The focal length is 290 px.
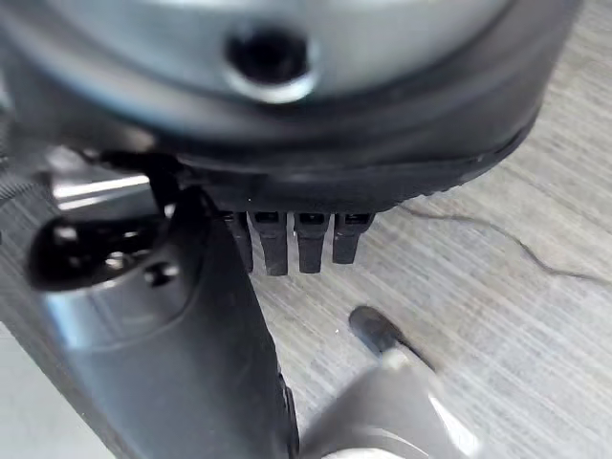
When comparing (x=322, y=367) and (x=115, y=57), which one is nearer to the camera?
(x=115, y=57)

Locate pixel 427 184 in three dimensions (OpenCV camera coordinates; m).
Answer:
(0.032, -0.014, 0.075)

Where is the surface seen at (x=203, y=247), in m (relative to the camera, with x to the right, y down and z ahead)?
(-0.020, 0.001, 0.056)

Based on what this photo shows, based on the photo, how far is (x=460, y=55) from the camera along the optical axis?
49 millimetres

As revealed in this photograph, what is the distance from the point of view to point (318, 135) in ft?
0.18

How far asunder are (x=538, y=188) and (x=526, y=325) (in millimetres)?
263

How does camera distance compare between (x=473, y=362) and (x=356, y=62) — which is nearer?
(x=356, y=62)

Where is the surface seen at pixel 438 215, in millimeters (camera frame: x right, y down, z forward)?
(268, -49, 579)

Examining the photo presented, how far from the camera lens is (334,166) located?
0.204ft

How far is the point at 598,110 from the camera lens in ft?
1.79

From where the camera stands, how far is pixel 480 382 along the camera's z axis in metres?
0.55

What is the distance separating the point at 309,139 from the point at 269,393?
0.216 feet

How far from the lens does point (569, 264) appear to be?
538mm

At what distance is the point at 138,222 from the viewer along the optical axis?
0.05 meters

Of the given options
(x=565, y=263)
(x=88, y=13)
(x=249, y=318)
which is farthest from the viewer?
(x=565, y=263)

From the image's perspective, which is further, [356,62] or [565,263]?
[565,263]

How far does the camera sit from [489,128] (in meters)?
0.06

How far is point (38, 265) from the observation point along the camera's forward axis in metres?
0.05

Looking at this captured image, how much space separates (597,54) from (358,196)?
81.6 cm

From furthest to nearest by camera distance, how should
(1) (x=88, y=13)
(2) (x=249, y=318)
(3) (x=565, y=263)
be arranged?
(3) (x=565, y=263)
(2) (x=249, y=318)
(1) (x=88, y=13)

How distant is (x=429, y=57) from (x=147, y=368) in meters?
0.07

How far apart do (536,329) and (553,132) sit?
0.38m

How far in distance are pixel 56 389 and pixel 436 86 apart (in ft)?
3.01
